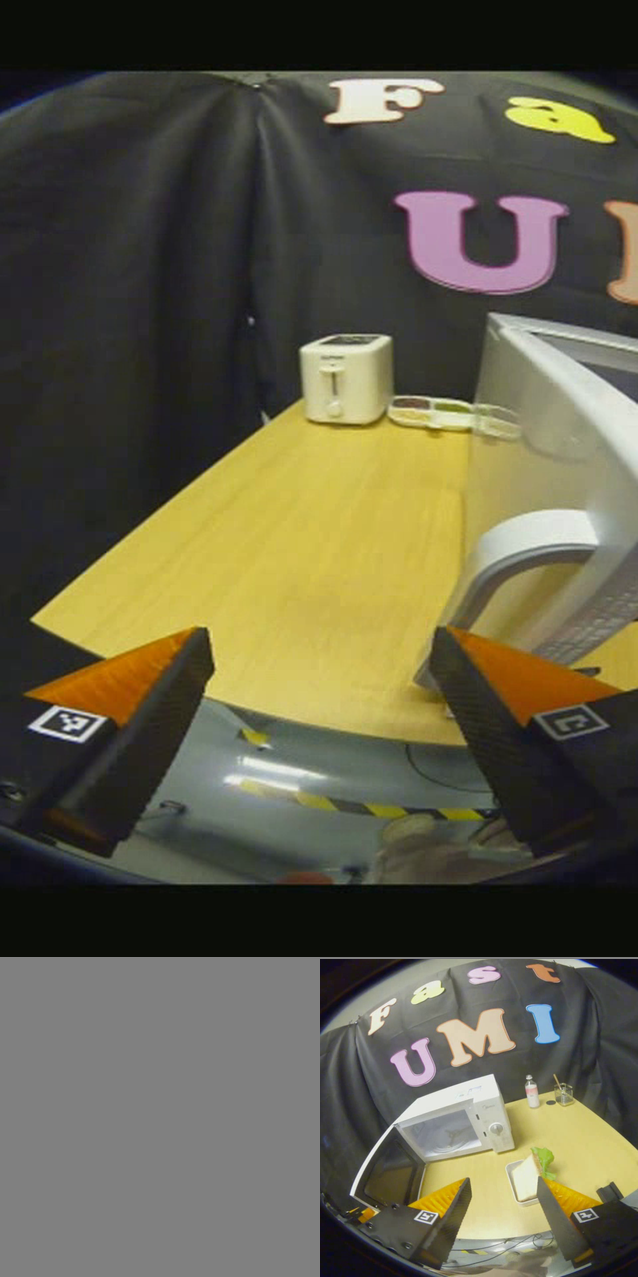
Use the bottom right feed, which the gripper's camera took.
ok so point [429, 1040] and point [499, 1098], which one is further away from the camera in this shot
point [429, 1040]
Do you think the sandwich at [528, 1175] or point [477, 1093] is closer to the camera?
sandwich at [528, 1175]
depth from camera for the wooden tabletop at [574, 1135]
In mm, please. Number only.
448
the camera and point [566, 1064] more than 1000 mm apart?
no
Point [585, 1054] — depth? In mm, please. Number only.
632
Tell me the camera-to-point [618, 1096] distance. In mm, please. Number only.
580
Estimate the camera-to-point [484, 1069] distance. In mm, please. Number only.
749
